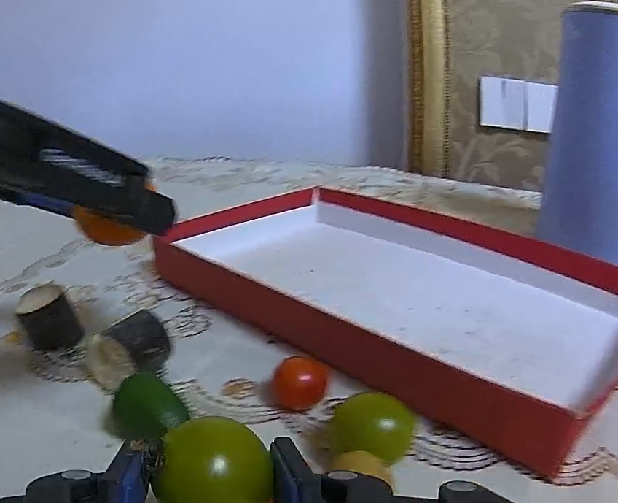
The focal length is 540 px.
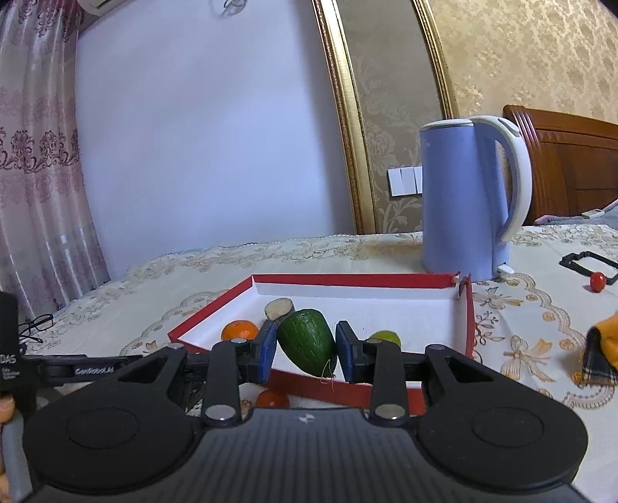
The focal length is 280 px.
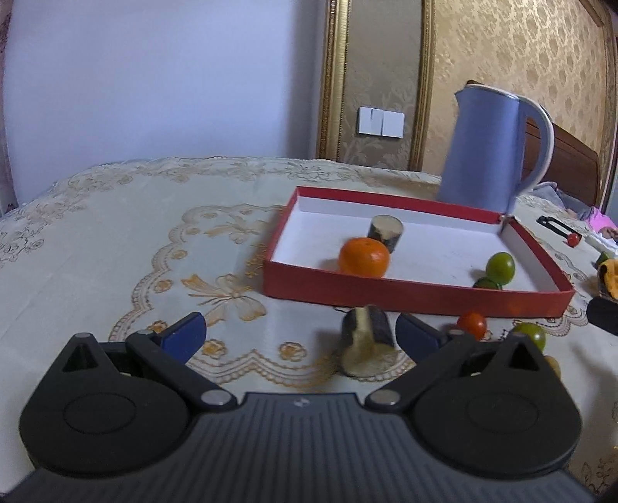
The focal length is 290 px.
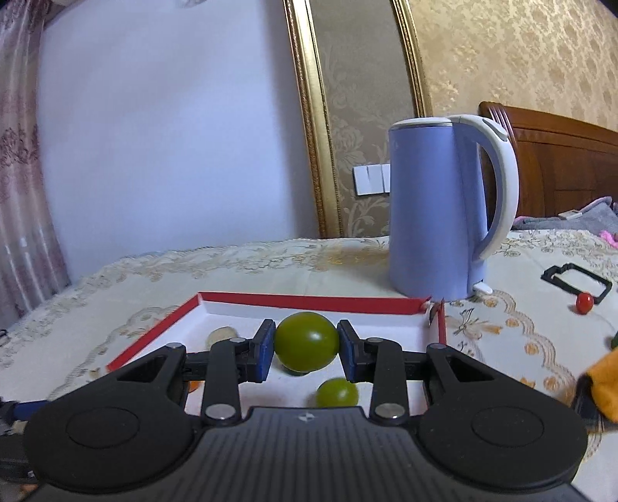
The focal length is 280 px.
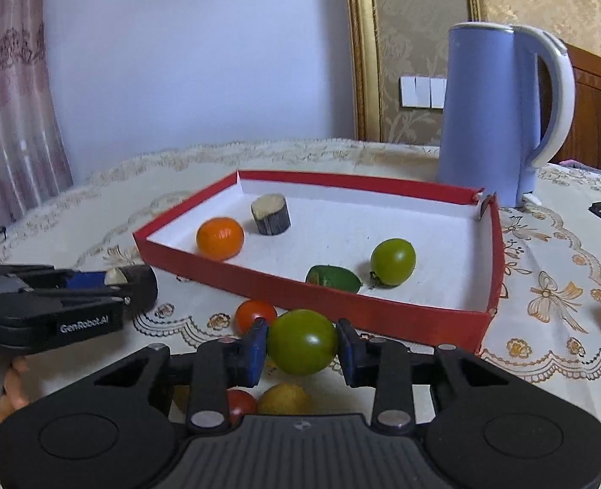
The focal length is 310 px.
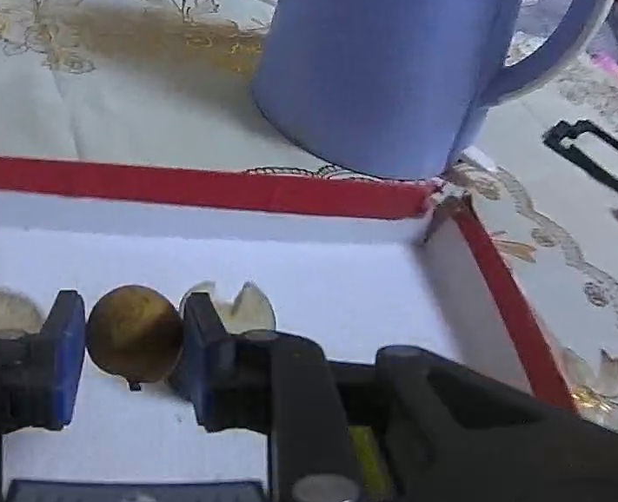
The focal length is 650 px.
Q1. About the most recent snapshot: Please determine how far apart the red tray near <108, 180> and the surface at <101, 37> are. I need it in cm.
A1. 21.3

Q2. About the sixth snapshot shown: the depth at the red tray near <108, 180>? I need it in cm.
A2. 26.6

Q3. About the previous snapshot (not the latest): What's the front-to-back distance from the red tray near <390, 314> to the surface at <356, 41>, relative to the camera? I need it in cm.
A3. 55.2

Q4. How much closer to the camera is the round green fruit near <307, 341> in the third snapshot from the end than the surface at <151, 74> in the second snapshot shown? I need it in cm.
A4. 81.2

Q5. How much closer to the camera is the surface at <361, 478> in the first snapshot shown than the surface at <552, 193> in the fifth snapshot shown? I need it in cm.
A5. 27.7

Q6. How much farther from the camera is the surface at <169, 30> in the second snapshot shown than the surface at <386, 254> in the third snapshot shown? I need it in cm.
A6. 62.1

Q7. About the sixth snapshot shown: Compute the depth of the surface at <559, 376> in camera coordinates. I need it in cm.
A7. 25.5

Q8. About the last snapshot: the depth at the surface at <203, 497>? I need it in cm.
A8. 6.5

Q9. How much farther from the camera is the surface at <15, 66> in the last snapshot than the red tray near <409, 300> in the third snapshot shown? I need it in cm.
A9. 15.3

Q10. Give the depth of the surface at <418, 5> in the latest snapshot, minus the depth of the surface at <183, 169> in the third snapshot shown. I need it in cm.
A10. -20.9

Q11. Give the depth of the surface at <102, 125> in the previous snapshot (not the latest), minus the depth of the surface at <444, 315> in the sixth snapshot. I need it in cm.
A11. 71.6

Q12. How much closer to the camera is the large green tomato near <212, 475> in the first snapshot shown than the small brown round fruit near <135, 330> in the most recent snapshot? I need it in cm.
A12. 2.4

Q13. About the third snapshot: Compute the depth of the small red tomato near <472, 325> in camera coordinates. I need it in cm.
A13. 18.1

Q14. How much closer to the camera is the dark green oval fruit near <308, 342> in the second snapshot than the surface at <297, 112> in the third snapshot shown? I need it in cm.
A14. 77.6

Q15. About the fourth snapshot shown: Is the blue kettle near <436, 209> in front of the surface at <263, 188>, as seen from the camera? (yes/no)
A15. Yes.

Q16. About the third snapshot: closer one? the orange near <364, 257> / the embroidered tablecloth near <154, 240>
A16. orange

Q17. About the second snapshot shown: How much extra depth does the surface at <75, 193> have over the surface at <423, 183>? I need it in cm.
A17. 64.3

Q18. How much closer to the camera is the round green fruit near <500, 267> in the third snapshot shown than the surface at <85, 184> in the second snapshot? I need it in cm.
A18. 86.8

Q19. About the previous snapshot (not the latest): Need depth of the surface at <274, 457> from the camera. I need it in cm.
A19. 4.6

